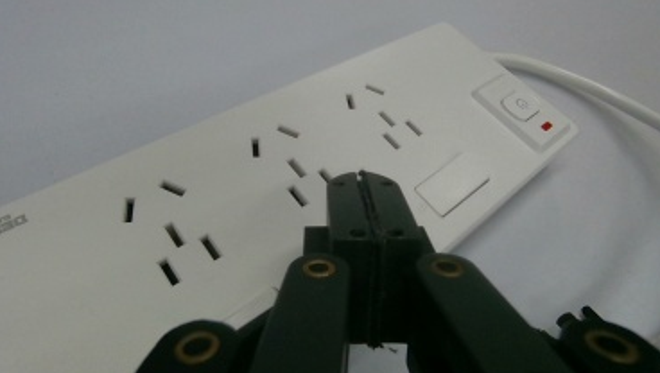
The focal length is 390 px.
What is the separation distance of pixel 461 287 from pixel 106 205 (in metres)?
0.098

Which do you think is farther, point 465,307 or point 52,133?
point 52,133

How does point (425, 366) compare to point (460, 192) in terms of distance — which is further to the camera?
point (460, 192)

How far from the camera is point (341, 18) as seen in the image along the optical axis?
8.80 inches

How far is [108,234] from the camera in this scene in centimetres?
10.6

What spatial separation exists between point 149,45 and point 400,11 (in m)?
0.147

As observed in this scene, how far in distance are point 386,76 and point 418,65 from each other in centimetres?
1.9

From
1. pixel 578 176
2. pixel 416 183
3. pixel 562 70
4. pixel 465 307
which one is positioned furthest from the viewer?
pixel 562 70

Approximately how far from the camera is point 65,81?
16.4 centimetres

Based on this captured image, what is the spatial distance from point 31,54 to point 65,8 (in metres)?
0.035

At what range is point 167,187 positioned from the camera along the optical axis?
0.120 m

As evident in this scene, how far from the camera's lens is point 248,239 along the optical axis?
0.374 feet

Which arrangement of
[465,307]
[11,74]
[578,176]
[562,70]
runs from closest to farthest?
1. [465,307]
2. [11,74]
3. [578,176]
4. [562,70]

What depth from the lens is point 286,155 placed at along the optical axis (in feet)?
0.440

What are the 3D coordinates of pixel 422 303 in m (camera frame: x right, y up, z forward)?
(0.017, -0.021, 0.070)

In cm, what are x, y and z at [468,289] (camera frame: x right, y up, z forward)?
(2.4, -1.8, 6.7)

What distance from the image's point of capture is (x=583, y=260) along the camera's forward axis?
165 millimetres

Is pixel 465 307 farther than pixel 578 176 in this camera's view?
No

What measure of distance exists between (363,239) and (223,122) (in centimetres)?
8.0

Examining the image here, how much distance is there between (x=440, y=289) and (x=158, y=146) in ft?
0.328

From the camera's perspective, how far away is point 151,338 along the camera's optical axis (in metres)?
0.095

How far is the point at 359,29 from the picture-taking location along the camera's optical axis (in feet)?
0.726

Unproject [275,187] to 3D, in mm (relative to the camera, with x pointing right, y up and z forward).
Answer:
(-18, 0, 126)
